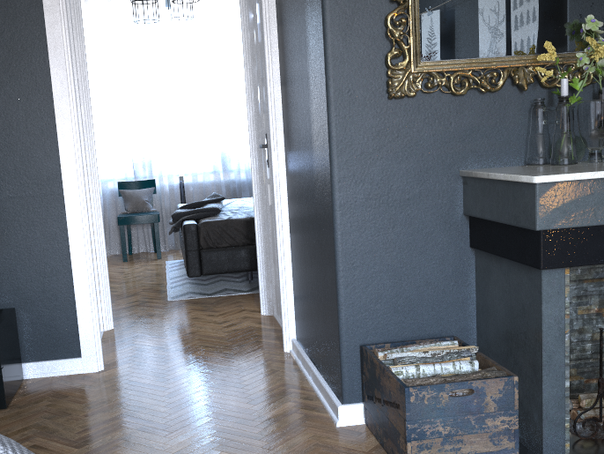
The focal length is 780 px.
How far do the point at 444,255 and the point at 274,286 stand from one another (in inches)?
81.7

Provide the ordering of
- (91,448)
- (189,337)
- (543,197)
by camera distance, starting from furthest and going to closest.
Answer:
(189,337) > (91,448) > (543,197)

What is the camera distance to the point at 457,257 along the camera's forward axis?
312 cm

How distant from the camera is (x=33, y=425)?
3247 millimetres

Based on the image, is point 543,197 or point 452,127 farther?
point 452,127

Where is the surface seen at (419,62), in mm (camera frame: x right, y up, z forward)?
(434, 610, 2981)

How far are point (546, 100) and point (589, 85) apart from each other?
0.18m

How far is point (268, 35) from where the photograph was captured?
400 cm

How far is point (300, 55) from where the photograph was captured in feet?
11.2

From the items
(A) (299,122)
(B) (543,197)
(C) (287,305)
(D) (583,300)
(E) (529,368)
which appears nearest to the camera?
(B) (543,197)

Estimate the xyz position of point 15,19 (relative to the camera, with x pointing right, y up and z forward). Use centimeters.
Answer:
(-140, 101, 379)

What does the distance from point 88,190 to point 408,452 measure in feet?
9.65

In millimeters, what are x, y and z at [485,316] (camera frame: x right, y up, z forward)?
(710, -346, 3064)

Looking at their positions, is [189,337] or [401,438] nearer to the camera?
[401,438]

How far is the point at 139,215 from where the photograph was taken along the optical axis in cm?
784

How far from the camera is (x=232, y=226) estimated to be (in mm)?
5942

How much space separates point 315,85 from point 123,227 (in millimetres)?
5085

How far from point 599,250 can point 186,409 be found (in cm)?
180

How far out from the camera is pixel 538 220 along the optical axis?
8.24ft

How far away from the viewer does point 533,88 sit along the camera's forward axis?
10.2 ft

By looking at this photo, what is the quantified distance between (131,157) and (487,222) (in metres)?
6.02

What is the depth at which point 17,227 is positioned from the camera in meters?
3.89

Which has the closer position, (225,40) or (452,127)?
(452,127)
